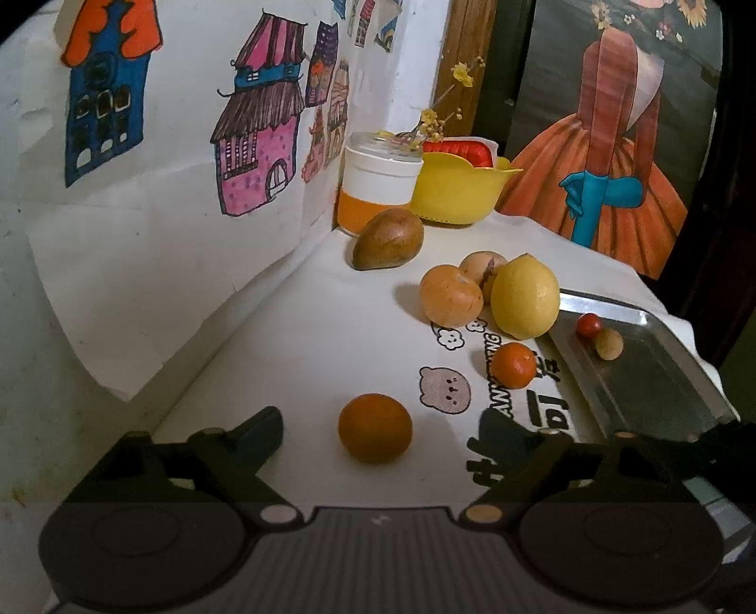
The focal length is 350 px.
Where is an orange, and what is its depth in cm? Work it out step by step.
Position in the image: (375, 428)
Edges: (338, 429), (413, 429)
Size in pixels = 413 − 338 = 75 px
Real size ≈ 3.3 cm
Depth = focal length × real size ÷ size in pixels = 350 × 3.3 ÷ 75 = 15.4 cm
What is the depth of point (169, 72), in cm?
8.5
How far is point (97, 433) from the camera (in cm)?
10.1
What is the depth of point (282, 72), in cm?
14.7
